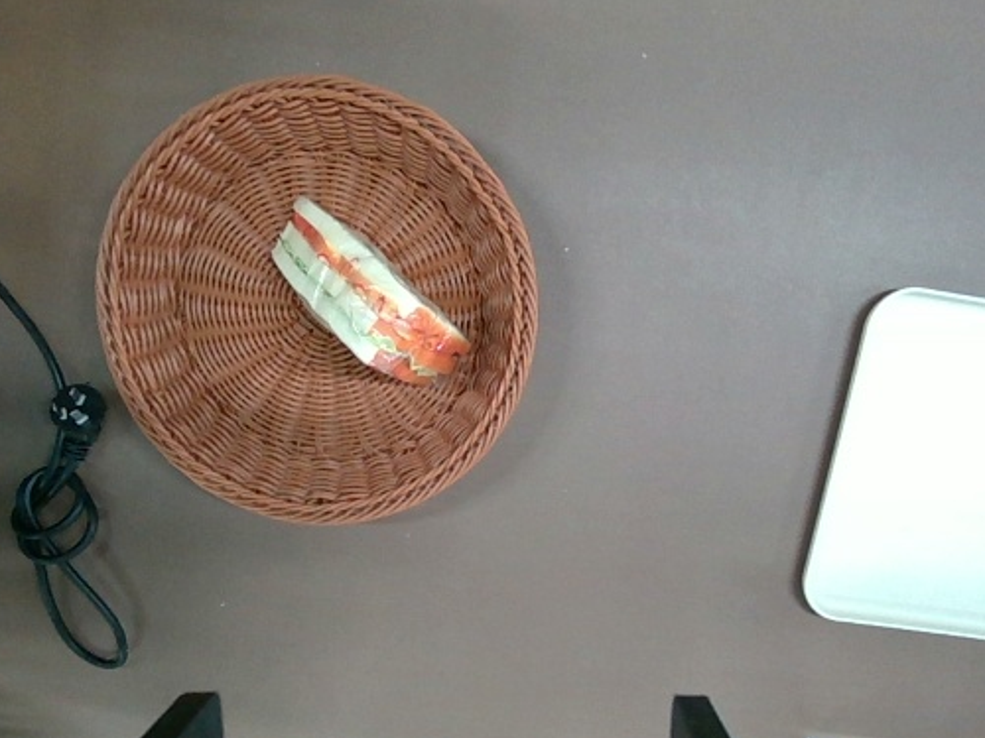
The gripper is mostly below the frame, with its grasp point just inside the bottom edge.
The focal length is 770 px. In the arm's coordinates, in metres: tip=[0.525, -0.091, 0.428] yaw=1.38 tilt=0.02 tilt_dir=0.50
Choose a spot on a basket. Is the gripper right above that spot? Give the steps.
Basket: pixel (192, 402)
Where the gripper would land: (480, 441)
Offset right in the picture ≈ -0.207 m
Offset up in the picture ≈ 0.026 m
Picture right, in the arm's axes = (cos(yaw), sin(yaw)) = (cos(1.38), sin(1.38)) = (0.190, 0.982)
Picture up, in the arm's axes = (-sin(yaw), cos(yaw)) = (-0.982, 0.190)
Move = offset right × picture right + offset up × picture up = -0.207 × (0.190, 0.982) + 0.026 × (-0.982, 0.190) = (-0.065, -0.198) m
New position = tip + move = (0.525, -0.091) + (-0.065, -0.198) = (0.460, -0.289) m
Length of the move = √((-0.065)² + (-0.198)²) = 0.208 m
Lined up (within 0.02 m)? 0.208 ≥ 0.02, so no
